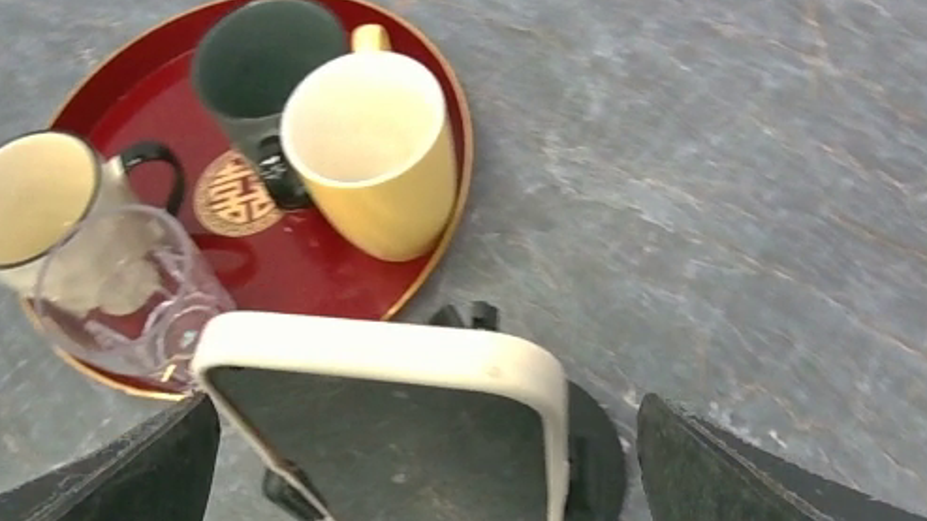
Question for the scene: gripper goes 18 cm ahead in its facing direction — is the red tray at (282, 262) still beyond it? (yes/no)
Yes
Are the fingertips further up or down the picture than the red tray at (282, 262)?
Down
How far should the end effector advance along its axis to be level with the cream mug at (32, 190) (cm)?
24.8 cm
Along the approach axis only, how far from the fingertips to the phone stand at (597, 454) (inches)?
4.2 in
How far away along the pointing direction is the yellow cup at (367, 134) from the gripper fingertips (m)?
0.226 m
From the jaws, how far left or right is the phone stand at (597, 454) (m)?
0.084 m right
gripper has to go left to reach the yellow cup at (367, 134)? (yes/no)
Yes
